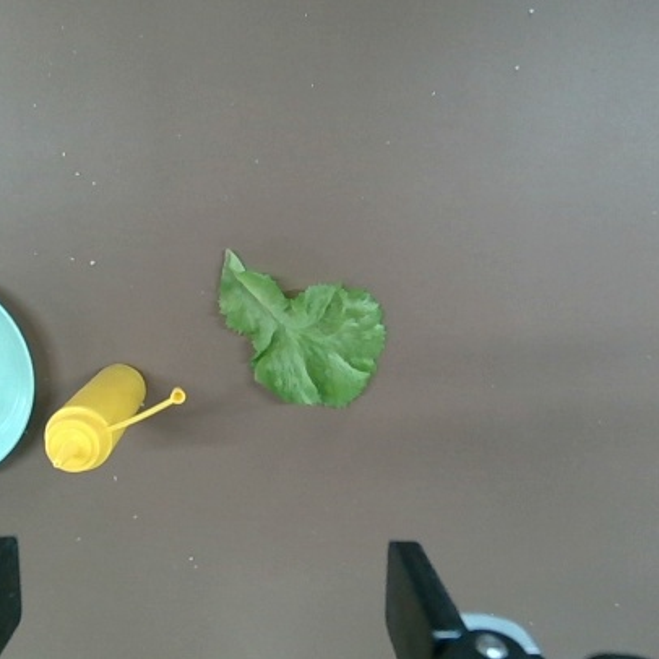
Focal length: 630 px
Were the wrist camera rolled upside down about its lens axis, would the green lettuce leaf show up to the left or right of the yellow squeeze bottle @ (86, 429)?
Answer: Left.
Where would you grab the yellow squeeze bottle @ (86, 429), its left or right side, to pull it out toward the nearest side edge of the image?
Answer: Left.
